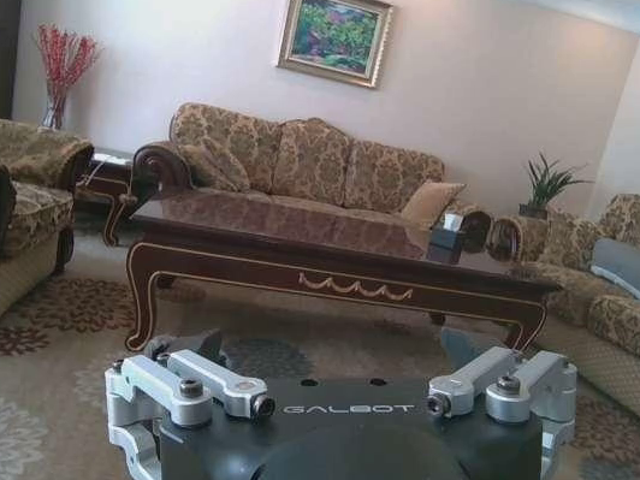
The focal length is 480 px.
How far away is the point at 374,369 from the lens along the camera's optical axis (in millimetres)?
2018

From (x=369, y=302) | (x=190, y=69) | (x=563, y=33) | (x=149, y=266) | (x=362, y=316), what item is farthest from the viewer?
(x=563, y=33)

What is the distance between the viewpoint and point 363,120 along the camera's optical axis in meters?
3.813

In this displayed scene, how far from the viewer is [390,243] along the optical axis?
81.83 inches

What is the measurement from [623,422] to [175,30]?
3567 millimetres

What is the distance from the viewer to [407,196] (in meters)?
3.635

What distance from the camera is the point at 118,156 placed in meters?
3.066

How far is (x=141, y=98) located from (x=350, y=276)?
2.498 meters

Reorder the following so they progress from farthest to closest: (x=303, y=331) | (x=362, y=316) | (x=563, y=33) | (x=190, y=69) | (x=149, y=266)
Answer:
(x=563, y=33)
(x=190, y=69)
(x=362, y=316)
(x=303, y=331)
(x=149, y=266)

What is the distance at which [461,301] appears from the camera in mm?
1941

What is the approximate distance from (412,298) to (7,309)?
1.601 m

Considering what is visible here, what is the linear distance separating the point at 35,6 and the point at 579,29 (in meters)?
4.248

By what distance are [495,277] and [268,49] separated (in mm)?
2539

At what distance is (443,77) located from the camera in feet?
12.625

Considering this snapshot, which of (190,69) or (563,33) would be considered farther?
(563,33)

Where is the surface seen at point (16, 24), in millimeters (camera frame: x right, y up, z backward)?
(-2104, 1492, -3166)

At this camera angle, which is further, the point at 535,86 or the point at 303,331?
the point at 535,86

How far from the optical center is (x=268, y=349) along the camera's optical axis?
1.992 meters

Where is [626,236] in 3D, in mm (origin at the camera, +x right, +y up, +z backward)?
(1840, 22, -2870)

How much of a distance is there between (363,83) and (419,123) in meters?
0.569

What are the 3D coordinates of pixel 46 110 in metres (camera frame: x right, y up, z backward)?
(-2.004, 0.951, -3.372)

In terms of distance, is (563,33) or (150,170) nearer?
(150,170)

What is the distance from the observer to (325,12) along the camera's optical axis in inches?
140.23
